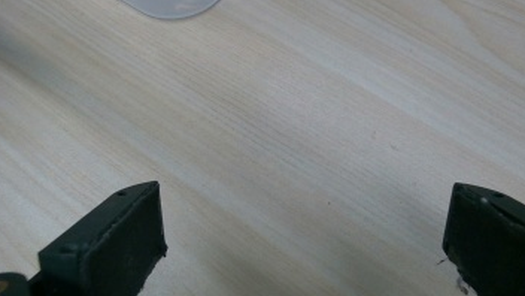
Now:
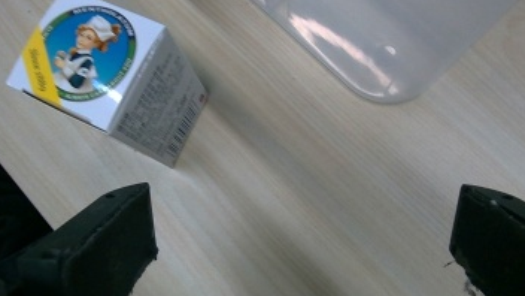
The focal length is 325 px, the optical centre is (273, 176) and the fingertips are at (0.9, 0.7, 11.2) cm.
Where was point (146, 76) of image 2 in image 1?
out of view
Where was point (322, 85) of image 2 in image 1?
[113, 15]
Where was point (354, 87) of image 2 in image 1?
[145, 10]
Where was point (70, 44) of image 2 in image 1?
out of view
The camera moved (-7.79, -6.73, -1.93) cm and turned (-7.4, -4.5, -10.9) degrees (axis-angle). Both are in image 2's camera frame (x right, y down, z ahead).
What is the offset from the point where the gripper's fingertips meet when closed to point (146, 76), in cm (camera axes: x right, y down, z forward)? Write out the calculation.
In image 1: out of view, so can't triangulate
Depth: about 11.8 cm
Right of the camera = (x - centre x) * depth / focal length = (146 - 273) * 11.8 / 325 = -4.6 cm
Down from the camera = (y - centre y) * depth / focal length = (76 - 176) * 11.8 / 325 = -3.6 cm
From the fingertips = (right, down, depth) - fingertips = (-4.6, -3.6, 11.8) - (0.9, 0.7, 11.2) = (-5.5, -4.3, 0.6) cm
Would the fingertips close on that exact spot? no
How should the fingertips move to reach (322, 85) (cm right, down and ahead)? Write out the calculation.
In image 1: (113, 15)
Lens distortion: small
With the camera's turn undone = (113, 15) rotated by (7.4, 4.5, 10.9) degrees = (170, -62)
Shift in x = 170 - 322 = -152 px
Pixels from centre = 170 - 273 = -103 px
Depth = (focal length * move right - pixels from centre * move ahead) / shift = (325 * (-7.79) - (-103) * (-1.93)) / (-152) = (-2531.75 - 198.79) / (-152) = -2730.54 / (-152) = 18.0 cm
Right of the camera = (x - centre x) * depth / focal length = (322 - 273) * 18.0 / 325 = 2.7 cm
Down from the camera = (y - centre y) * depth / focal length = (85 - 176) * 18.0 / 325 = -5.0 cm
From the fingertips = (right, down, depth) - fingertips = (2.7, -5.0, 18.0) - (0.9, 0.7, 11.2) = (1.8, -5.7, 6.8) cm
Would the fingertips close on that exact spot? no
